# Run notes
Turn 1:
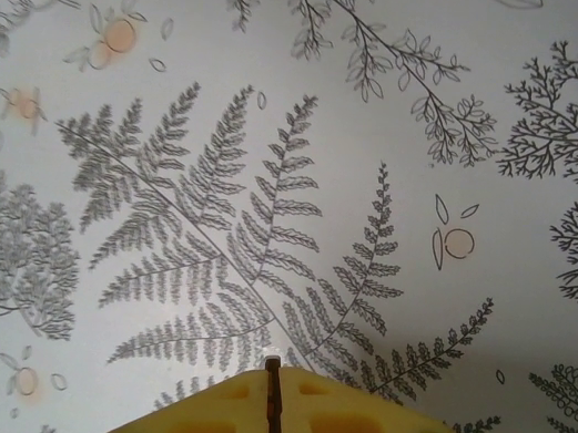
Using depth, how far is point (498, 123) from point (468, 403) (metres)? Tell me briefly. Roughly 0.071 m in a straight line.
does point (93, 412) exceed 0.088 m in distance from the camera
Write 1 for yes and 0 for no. 1
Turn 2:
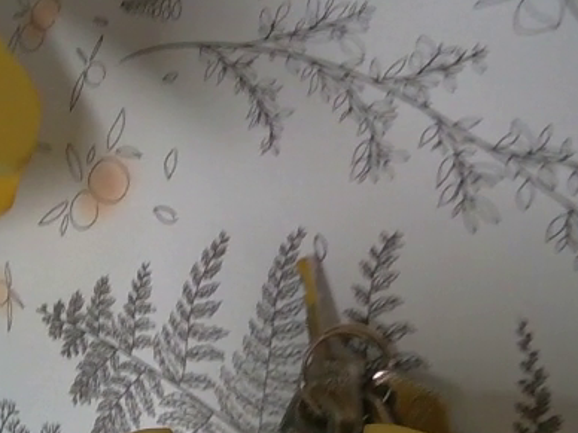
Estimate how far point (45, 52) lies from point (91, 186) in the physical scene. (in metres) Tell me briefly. That's roughly 0.045 m.
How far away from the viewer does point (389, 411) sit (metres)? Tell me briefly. I'd estimate 0.110 m.
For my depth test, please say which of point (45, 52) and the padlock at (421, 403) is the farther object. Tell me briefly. Point (45, 52) sits farther back.
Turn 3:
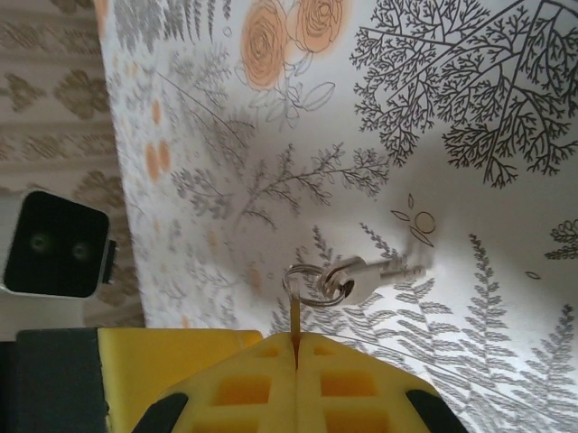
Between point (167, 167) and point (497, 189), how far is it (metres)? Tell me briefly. Approximately 0.275 m.
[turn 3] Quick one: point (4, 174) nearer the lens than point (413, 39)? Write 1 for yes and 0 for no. 0
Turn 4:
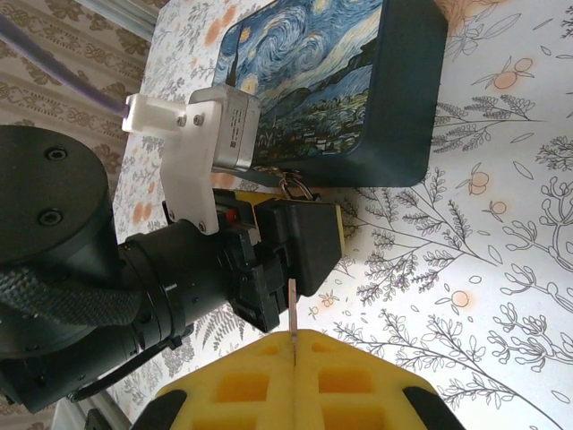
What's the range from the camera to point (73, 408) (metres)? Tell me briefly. Depth: 0.602 m.
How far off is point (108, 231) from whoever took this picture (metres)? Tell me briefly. That's 0.114 m.
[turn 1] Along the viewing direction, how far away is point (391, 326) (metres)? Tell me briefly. 0.114 m from the camera.
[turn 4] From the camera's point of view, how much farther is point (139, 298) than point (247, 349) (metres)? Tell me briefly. My estimate is 0.069 m.
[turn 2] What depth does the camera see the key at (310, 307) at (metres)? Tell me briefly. Maybe 0.120 m.
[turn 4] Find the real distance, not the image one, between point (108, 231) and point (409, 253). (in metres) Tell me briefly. The distance is about 0.176 m.
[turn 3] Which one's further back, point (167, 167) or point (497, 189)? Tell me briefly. The farther one is point (167, 167).
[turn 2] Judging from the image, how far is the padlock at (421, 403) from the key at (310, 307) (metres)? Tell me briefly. It's about 0.028 m.
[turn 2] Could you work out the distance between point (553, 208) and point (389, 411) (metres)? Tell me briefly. Looks like 0.048 m.
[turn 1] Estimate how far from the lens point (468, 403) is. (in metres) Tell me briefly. The camera is 0.107 m from point (468, 403).
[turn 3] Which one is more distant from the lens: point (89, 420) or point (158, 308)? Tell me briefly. That would be point (158, 308).
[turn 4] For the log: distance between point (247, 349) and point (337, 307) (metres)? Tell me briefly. It's about 0.185 m.
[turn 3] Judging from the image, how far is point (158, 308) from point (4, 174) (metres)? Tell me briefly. I get 0.269 m.
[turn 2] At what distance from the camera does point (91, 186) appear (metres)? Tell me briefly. The depth is 0.146 m.
